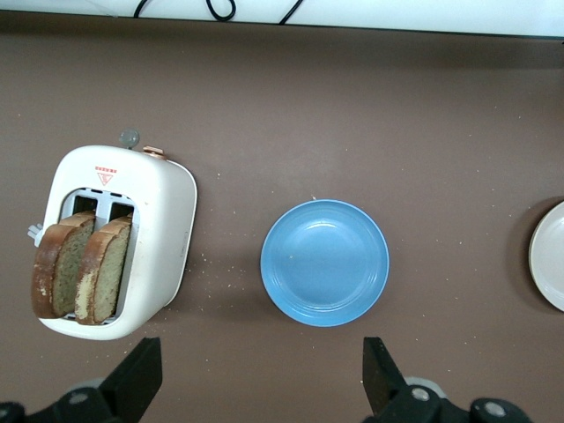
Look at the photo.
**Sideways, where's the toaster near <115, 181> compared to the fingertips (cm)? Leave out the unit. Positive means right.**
-17.8

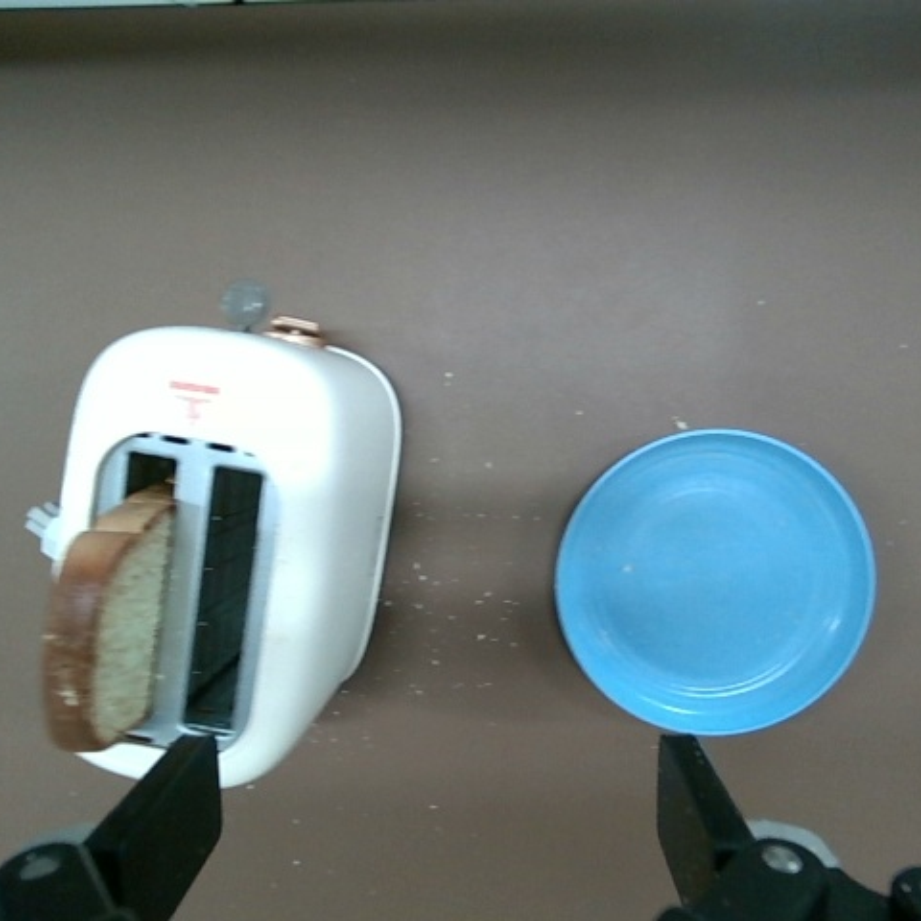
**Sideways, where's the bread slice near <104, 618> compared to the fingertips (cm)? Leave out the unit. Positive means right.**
-14.2

